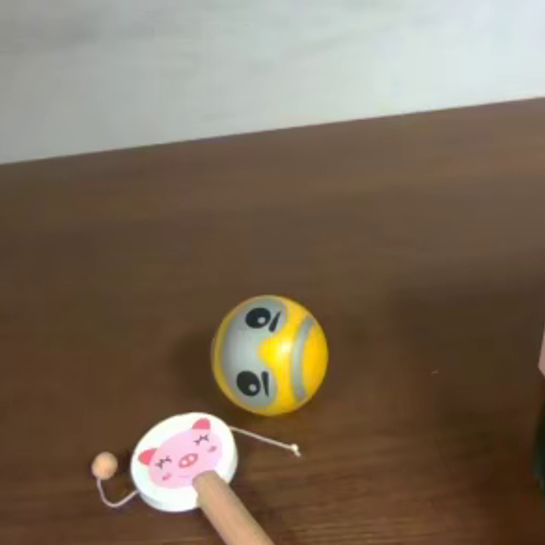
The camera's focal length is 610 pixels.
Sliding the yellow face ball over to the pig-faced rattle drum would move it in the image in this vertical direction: down.
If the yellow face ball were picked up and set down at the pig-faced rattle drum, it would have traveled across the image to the left.
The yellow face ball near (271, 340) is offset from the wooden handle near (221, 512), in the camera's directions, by 2 cm to the right, 7 cm up and 3 cm forward.
